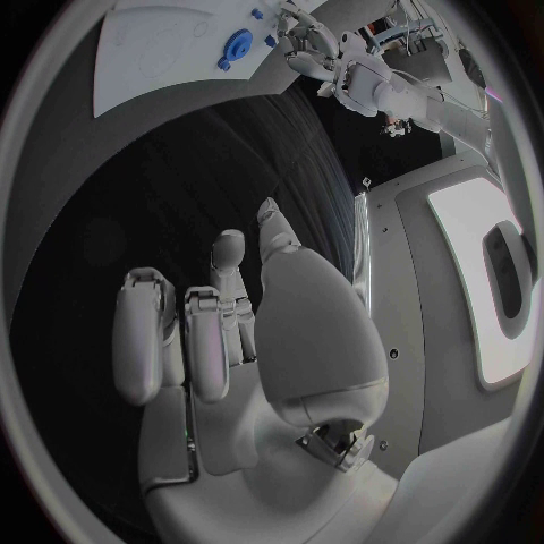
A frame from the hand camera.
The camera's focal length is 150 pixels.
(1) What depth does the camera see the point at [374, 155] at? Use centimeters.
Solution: 201.5
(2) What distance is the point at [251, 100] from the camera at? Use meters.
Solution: 0.804
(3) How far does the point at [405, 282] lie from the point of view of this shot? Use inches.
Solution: 46.0
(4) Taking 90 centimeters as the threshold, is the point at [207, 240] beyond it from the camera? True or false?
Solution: False
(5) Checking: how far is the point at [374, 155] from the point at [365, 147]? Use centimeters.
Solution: 20.9
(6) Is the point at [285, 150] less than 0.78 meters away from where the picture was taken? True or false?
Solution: False
